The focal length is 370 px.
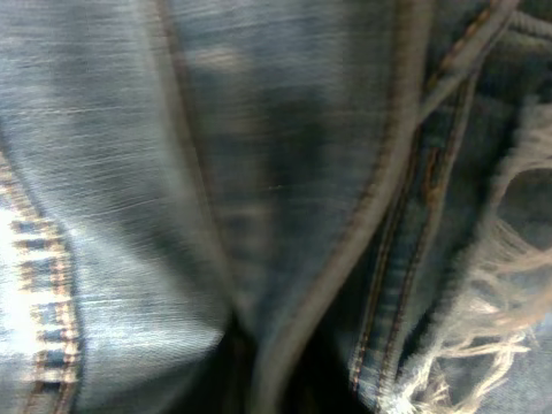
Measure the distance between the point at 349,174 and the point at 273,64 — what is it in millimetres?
28

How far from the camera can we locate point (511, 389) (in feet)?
0.327

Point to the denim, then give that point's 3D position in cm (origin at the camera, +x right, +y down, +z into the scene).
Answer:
(132, 173), at (-3.2, -0.8, 8.2)

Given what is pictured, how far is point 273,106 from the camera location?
7.9cm

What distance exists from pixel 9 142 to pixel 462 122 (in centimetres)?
9.5

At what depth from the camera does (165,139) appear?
81mm

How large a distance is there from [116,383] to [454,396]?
3.51 inches

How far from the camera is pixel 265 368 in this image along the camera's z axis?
0.073 m

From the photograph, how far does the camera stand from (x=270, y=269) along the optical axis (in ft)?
0.281

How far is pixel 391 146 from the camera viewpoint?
0.257ft

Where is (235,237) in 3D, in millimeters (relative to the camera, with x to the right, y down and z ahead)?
(-9, 7, 86)

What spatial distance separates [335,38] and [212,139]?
33 millimetres

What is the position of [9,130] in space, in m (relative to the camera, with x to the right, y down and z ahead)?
(-0.056, -0.016, 0.076)

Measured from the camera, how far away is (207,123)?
80 mm

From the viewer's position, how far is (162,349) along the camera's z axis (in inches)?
3.78
